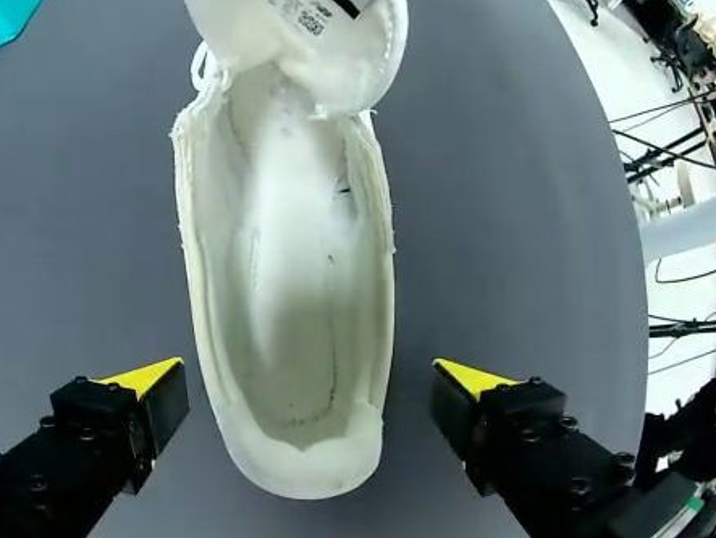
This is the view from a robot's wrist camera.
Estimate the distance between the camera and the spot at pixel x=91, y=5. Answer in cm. 18.7 centimetres
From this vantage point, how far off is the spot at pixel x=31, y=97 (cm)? 16.6 centimetres
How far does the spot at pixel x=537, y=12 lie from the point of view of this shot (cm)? 30.9 centimetres
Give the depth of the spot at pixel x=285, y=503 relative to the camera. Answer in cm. 18.0 centimetres
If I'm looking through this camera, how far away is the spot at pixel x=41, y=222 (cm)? 16.4 centimetres
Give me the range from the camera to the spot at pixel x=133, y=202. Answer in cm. 18.3 centimetres
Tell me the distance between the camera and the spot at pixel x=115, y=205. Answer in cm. 18.0 centimetres
